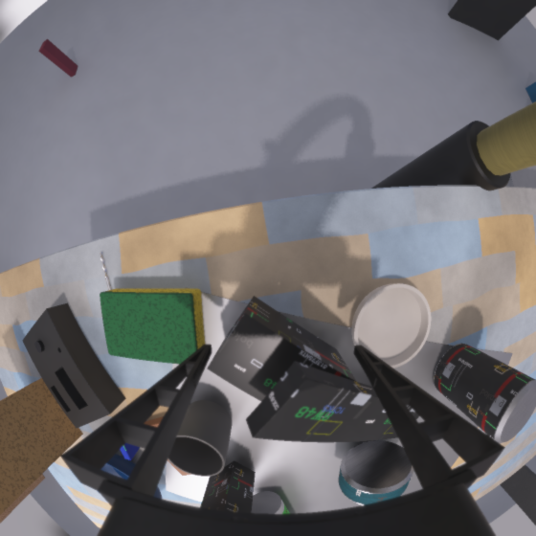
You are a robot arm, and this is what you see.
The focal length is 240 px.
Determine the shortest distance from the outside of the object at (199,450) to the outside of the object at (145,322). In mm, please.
56

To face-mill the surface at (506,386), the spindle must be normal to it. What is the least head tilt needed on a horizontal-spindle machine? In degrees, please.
0

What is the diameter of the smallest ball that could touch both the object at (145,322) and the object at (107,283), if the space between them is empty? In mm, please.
4

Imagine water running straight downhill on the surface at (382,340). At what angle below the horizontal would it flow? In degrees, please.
0

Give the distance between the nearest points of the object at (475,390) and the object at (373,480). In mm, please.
75

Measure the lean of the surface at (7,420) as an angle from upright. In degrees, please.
0

